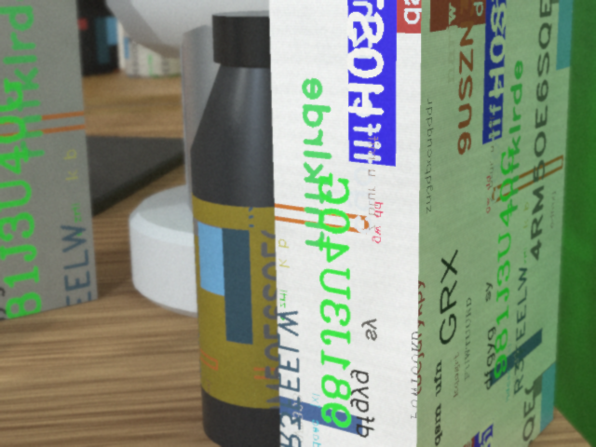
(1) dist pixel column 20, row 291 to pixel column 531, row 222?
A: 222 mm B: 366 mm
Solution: A: 222 mm
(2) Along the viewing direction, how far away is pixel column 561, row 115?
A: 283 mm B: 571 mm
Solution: A: 283 mm
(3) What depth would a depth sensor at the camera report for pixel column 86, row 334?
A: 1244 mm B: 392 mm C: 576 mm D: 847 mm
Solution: B: 392 mm
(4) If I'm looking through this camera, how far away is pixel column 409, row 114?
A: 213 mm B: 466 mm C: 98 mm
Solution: A: 213 mm
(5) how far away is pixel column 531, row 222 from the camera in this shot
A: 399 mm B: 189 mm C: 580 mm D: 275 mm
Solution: D: 275 mm
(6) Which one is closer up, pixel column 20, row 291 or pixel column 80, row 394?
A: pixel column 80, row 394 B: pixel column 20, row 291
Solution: A: pixel column 80, row 394
